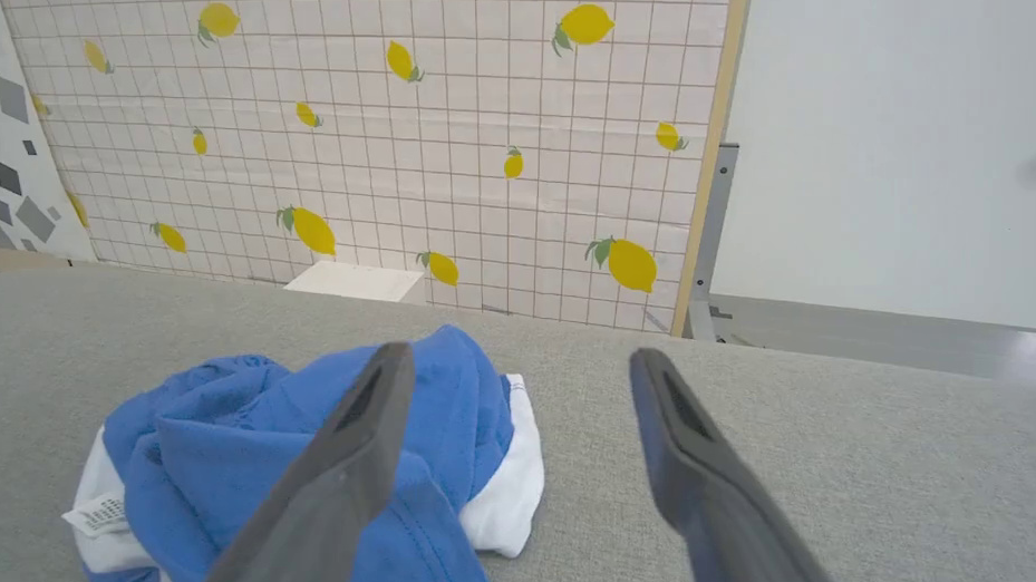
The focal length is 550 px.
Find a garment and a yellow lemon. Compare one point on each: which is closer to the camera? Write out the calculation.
Garment: pixel (196, 447), depth: about 21.0 cm
Yellow lemon: pixel (632, 263), depth: about 91.7 cm
Comparison: 21.0 < 91.7
Closer: garment
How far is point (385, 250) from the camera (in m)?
1.036
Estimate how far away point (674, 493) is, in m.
0.085
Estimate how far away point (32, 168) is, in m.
1.147
